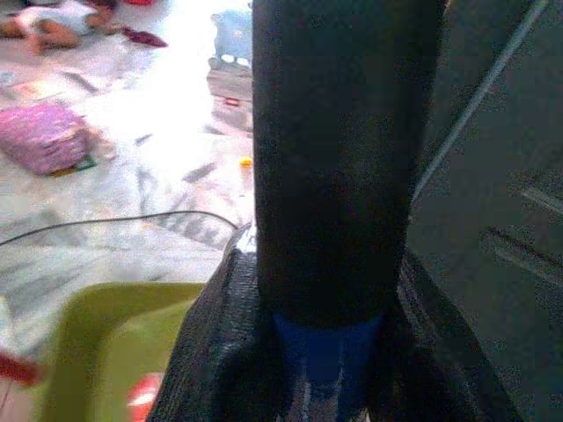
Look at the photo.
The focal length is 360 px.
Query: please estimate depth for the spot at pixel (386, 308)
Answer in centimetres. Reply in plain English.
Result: The camera is separated from the spot at pixel (386, 308) by 6.2cm.
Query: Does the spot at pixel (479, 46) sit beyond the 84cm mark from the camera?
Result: no
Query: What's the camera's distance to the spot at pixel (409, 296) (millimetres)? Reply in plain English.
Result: The spot at pixel (409, 296) lies at roughly 64mm from the camera.
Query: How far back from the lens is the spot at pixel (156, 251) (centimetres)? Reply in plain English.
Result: From where the picture was taken, the spot at pixel (156, 251) is about 99.8cm away.
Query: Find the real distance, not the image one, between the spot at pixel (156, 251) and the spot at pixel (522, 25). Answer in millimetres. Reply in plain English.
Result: The distance separating the spot at pixel (156, 251) and the spot at pixel (522, 25) is roughly 921mm.
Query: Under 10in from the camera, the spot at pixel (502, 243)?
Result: no
